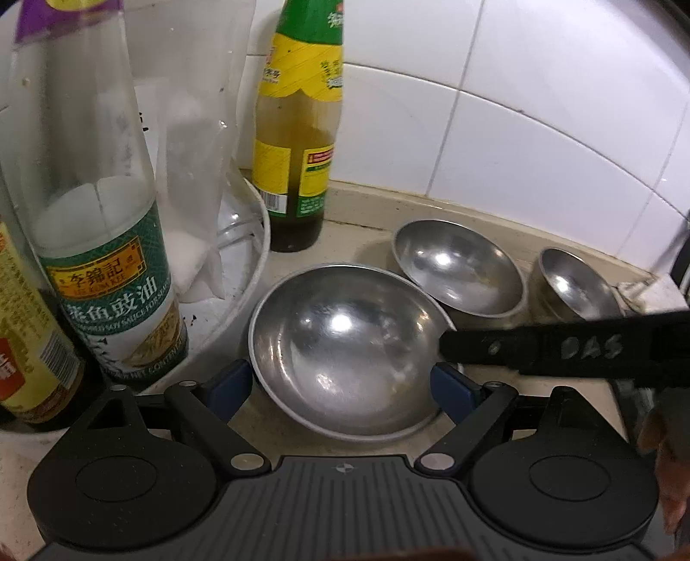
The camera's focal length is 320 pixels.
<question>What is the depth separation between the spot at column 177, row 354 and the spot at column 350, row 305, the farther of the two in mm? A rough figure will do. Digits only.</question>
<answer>35</answer>
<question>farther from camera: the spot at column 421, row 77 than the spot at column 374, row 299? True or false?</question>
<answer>True.</answer>
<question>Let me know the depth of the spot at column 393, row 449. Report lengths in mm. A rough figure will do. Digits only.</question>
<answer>174</answer>
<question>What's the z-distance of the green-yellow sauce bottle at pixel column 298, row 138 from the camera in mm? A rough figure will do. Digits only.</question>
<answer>214</answer>
